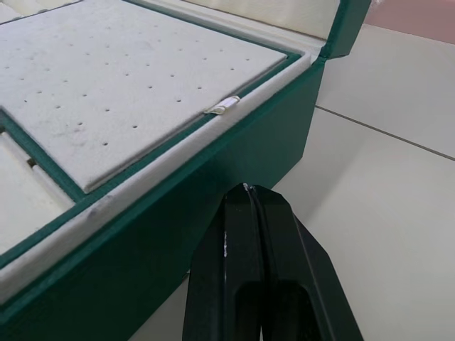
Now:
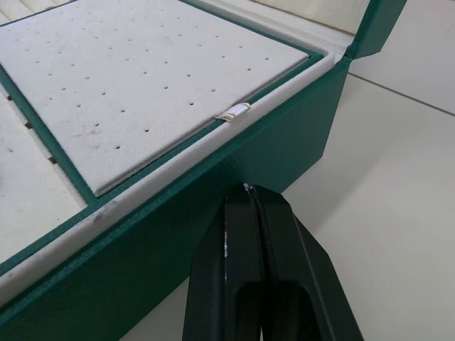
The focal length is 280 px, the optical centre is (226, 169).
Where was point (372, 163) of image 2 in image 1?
[318, 201]
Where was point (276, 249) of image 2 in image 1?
on the gripper
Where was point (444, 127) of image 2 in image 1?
[385, 157]
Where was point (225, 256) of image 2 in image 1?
on the gripper
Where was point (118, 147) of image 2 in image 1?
moved
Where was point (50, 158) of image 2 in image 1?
moved
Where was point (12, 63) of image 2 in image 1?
out of view
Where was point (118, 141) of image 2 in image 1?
moved
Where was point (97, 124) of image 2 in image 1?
moved
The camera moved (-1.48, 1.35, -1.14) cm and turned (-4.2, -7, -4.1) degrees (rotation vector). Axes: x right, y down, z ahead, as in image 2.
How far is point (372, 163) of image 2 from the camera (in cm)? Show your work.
Match in image 1: (318, 201)
Lens distortion: small
Corrected for the turn = (318, 201) rotated by (4.2, 7, 4.1) degrees = (355, 189)
Parallax in y = 189 - 163 = 26 px
Pixels from centre = 189 - 169 = 20 px
Depth = (focal length * move down - pixels from centre * move ahead) / parallax = (280 * 1.35 - 20 * (-1.14)) / 26 = (378 - (-22.8)) / 26 = 400.8 / 26 = 15.4 cm
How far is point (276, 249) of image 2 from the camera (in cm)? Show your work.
Match in image 1: it moves with the camera, so can't triangulate
Depth by eye: about 6.1 cm
